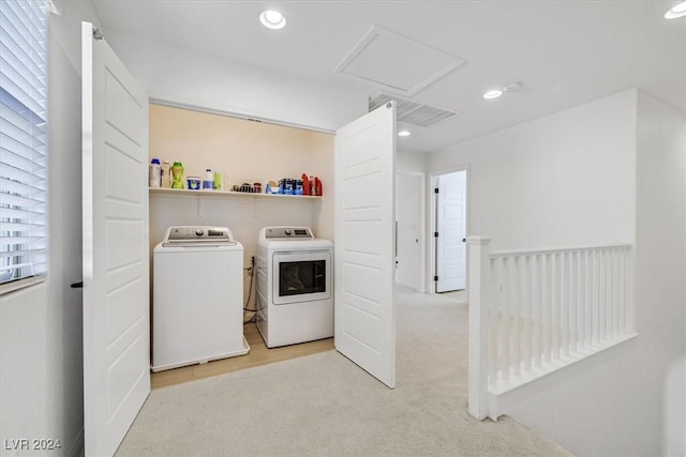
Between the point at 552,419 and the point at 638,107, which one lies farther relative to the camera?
the point at 638,107

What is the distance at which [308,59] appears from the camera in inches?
90.7

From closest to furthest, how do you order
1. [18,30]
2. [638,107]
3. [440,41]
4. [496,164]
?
[18,30] < [440,41] < [638,107] < [496,164]

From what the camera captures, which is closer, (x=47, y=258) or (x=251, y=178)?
(x=47, y=258)

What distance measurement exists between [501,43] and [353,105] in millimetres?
1290

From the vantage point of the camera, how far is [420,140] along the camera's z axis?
14.9 feet

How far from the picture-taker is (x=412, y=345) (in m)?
2.84

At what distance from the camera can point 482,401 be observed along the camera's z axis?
1774 mm

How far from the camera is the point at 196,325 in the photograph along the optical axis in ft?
7.86

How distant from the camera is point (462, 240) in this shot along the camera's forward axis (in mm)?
5250

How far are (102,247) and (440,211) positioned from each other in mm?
4748

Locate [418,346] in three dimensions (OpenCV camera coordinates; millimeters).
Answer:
(736, 1148, 2822)

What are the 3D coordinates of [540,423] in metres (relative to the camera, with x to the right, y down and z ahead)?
(1.43, 1.41, 2.09)

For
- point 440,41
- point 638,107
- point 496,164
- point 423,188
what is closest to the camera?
point 440,41

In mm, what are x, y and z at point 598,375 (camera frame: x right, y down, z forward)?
(2224, 1278, 2521)

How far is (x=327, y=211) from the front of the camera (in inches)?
131

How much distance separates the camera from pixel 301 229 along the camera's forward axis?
11.1ft

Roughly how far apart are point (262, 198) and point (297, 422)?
2518 mm

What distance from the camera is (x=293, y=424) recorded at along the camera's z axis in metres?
1.68

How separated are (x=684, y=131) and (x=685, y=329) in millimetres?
2351

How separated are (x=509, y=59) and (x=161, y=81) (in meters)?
2.66

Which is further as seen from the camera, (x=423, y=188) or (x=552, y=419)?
(x=423, y=188)

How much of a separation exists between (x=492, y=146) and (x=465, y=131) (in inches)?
17.8
